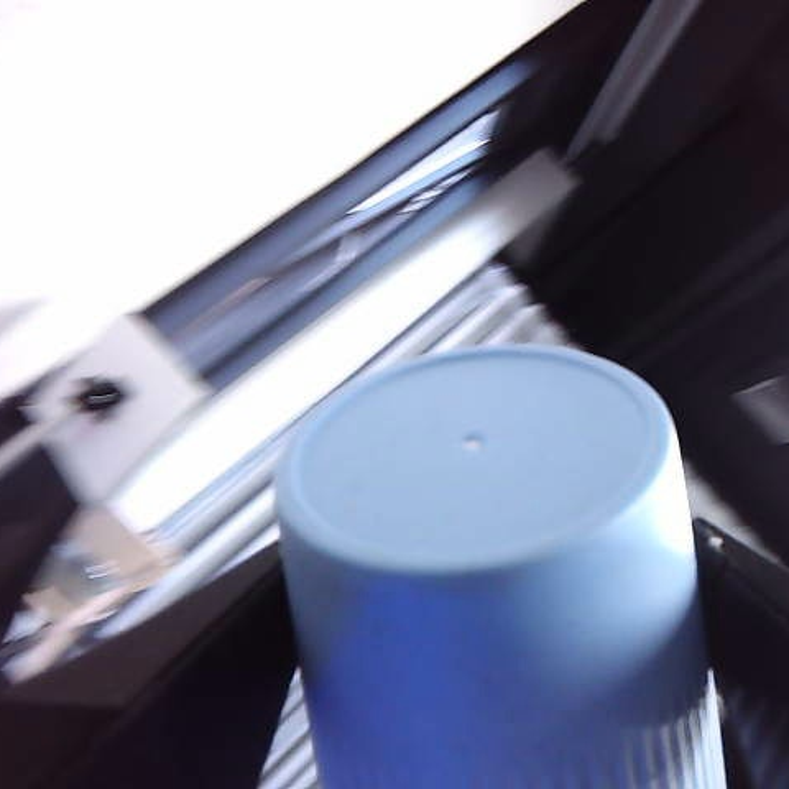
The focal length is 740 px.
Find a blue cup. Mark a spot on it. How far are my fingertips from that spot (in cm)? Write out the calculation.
Where the fingertips would meet: at (499, 546), depth ≈ 13.3 cm
Blue cup: at (490, 562), depth ≈ 8.6 cm
Forward = object depth - fingertip depth = 8.6 - 13.3 = -4.7 cm
Right of the fingertips ≈ -0.1 cm
Down from the fingertips ≈ -0.8 cm
Distance = sqrt(forward^2 + right^2 + down^2) = sqrt((-4.7)^2 + (-0.1)^2 + (-0.8)^2) = 4.8 cm
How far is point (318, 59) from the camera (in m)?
1.204
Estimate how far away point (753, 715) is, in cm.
10.6
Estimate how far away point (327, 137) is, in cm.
140.0
